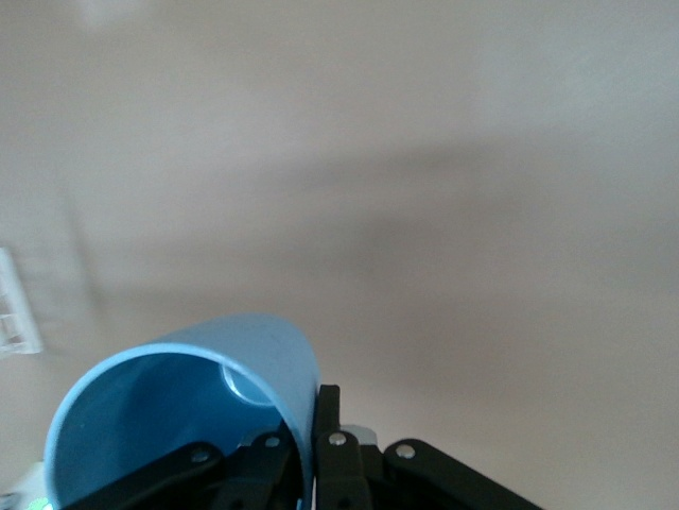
Range to pixel <268, 472> in inches? Digits only.

4.0

Is pixel <92, 189> out past 48 inches from the camera?

nope

Depth check: which is nearer the camera, pixel <549, 188> or pixel <347, 239>?

pixel <549, 188>

What's the 3D distance pixel <550, 58> to pixel <266, 359> in inches? Digits only.

14.8

how far away is pixel <293, 141> from the camera in this shot
(in inches) Digits only.

19.3

Guess how far pixel <550, 58> is from the lens. (in inches) Digits only.

14.3

I'd like to know the distance between pixel <92, 189> and pixel <268, 472>. (in inches) Digits only.

26.0

Find the depth of pixel <266, 359>. (in inches) Digits only.

5.2

